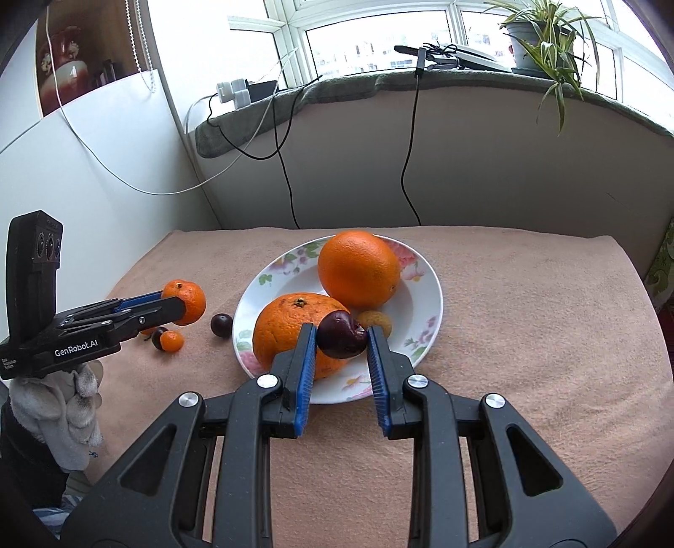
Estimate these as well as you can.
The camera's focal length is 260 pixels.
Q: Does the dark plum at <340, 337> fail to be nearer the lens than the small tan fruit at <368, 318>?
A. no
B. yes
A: A
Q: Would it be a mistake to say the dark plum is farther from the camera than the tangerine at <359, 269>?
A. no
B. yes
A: B
